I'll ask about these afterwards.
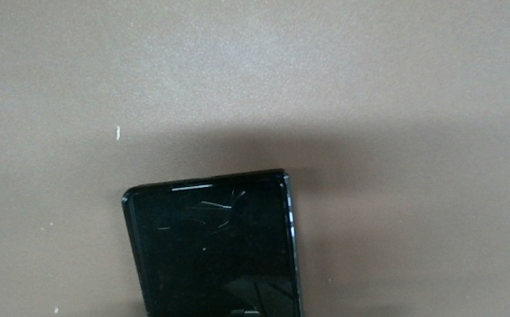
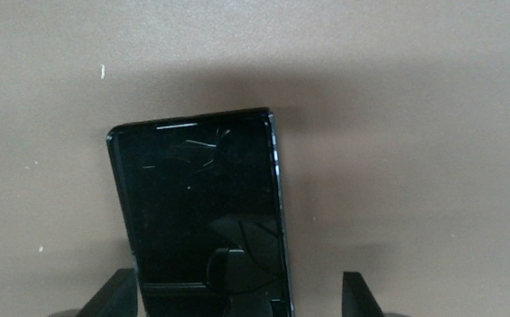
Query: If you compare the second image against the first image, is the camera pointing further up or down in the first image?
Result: up
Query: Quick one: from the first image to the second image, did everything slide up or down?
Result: up
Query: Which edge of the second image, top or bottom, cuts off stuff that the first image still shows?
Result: top
